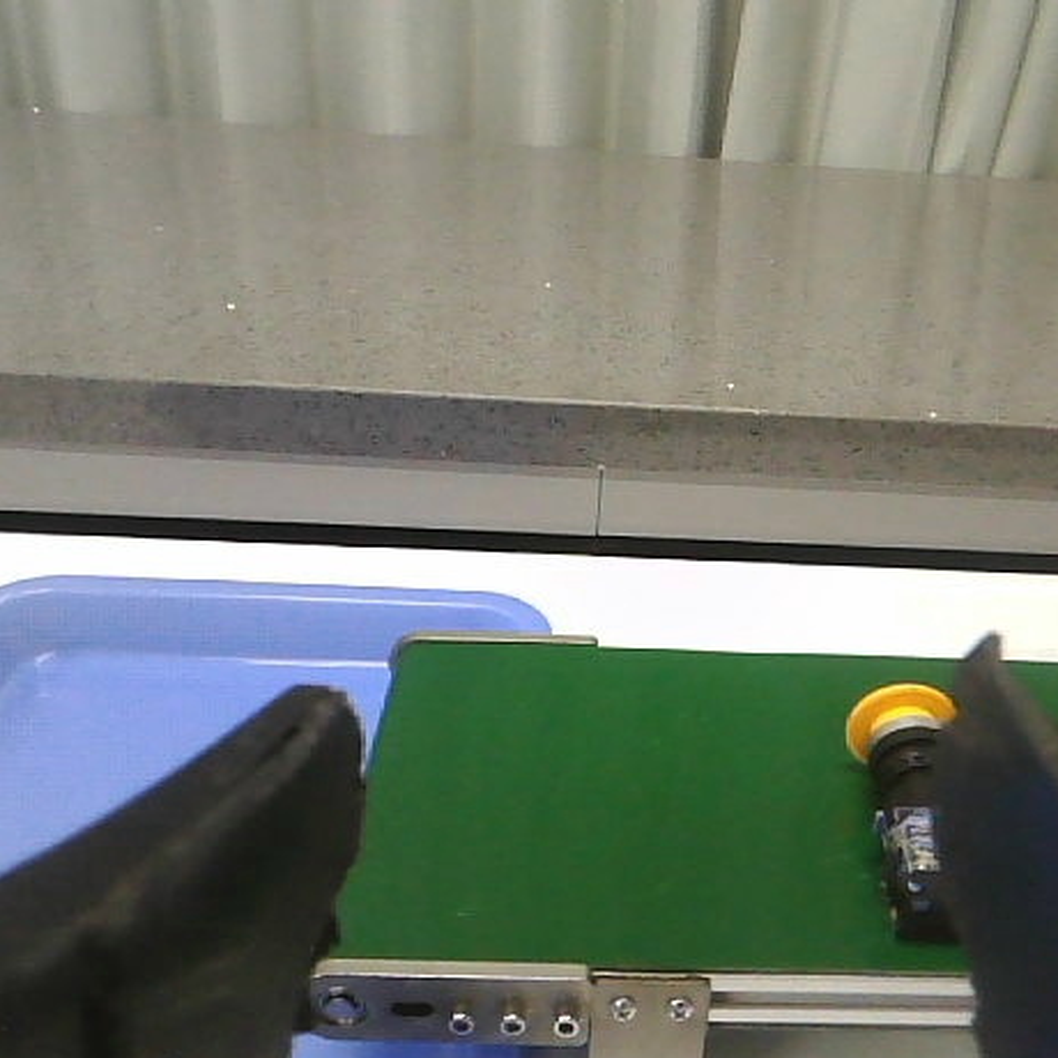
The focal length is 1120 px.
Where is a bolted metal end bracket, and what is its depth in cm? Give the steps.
Location: (647, 1036)
Edge pixels: (592, 1037), (702, 1042)
Size in the image = √((702 − 592)² + (1042 − 1037)²) = 110 px
Real size ≈ 3.2 cm
Distance from the camera = focal length × real size / size in the image = 1120 × 3.2 / 110 = 32.6 cm
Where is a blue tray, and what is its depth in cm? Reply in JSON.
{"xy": [70, 688], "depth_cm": 51.1}
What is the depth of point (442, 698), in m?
0.418
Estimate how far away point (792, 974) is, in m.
0.322
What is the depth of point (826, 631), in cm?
59.5
